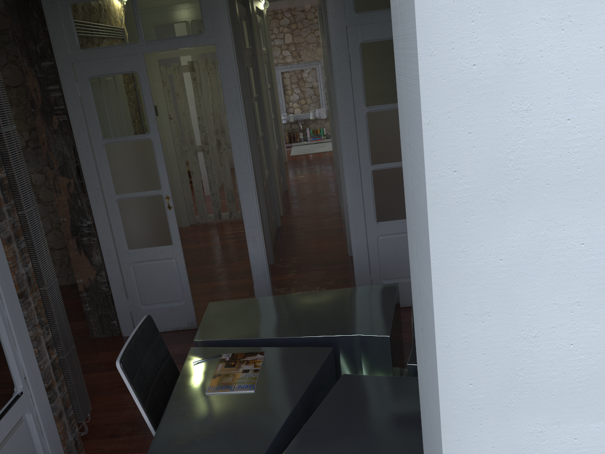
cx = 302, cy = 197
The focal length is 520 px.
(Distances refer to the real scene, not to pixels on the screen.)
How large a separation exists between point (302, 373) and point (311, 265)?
9.40 feet

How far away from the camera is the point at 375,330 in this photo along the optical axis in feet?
8.69

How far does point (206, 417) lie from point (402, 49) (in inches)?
73.0

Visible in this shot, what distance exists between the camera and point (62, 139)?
3.88 m

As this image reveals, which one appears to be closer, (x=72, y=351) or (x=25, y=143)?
(x=72, y=351)

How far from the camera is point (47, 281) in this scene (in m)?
2.62

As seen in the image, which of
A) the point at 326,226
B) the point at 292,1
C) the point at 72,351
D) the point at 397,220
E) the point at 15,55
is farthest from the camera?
the point at 292,1

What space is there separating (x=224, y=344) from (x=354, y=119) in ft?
6.08

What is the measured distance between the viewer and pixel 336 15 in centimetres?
358

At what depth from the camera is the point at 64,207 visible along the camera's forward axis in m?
4.02

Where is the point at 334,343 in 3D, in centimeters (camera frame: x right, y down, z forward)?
(16, 74, 266)

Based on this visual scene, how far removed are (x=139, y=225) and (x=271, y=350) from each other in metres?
1.91

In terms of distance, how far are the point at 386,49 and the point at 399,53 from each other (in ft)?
9.76

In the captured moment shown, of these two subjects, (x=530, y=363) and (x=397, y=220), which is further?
(x=397, y=220)

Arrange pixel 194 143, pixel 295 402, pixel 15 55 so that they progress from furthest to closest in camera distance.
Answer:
pixel 194 143 > pixel 15 55 > pixel 295 402

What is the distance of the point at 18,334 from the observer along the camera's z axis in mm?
2394

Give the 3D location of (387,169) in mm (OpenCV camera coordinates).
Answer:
(631, -211, 3893)

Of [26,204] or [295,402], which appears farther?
[26,204]

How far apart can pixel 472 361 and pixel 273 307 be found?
208cm

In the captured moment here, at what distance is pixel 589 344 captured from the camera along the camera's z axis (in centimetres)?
103

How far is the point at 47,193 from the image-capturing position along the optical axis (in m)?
5.27

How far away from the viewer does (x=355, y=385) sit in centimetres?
225

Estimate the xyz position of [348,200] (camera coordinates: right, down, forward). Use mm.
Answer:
(350, 22, 3949)
